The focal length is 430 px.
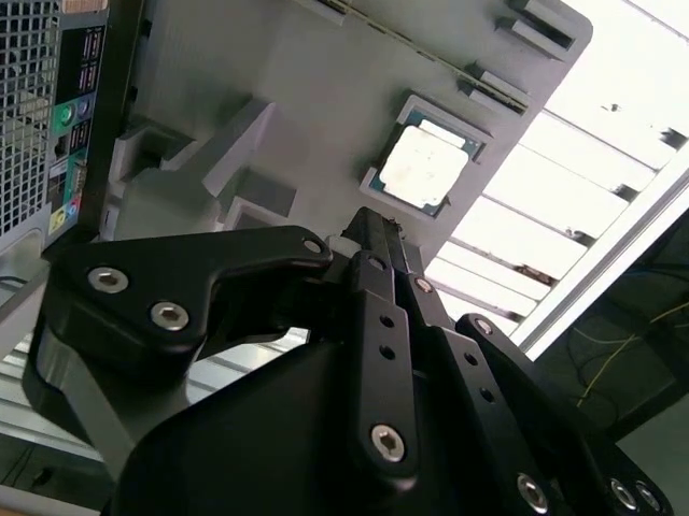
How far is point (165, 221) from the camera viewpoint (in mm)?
138

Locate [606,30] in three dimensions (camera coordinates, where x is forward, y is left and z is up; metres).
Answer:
(0.231, -0.145, 0.124)

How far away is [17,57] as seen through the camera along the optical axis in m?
0.172

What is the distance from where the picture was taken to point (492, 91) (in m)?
0.220

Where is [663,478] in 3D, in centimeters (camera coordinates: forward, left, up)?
(147.4, -112.0, -78.0)

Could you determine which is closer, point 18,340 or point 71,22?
point 71,22

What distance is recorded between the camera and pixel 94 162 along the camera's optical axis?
264 millimetres

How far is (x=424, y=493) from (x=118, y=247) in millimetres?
68

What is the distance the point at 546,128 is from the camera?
260 millimetres

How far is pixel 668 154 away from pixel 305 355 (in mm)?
292

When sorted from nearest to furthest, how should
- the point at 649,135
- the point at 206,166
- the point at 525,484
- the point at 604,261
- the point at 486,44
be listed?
1. the point at 525,484
2. the point at 206,166
3. the point at 486,44
4. the point at 649,135
5. the point at 604,261

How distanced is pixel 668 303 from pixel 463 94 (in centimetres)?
141.8

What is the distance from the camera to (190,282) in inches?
3.14

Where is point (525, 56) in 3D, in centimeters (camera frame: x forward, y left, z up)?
(23.2, -10.1, 11.0)

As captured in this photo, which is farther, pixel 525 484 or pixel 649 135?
pixel 649 135

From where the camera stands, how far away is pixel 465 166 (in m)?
0.265

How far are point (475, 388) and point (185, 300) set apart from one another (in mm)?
57

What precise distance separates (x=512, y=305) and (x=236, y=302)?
284 mm

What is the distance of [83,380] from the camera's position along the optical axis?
68 mm

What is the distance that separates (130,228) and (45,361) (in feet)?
0.241

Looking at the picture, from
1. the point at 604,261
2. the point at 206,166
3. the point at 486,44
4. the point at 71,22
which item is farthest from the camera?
the point at 604,261

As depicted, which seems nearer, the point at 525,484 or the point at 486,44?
the point at 525,484

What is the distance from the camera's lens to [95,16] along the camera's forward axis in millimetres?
211
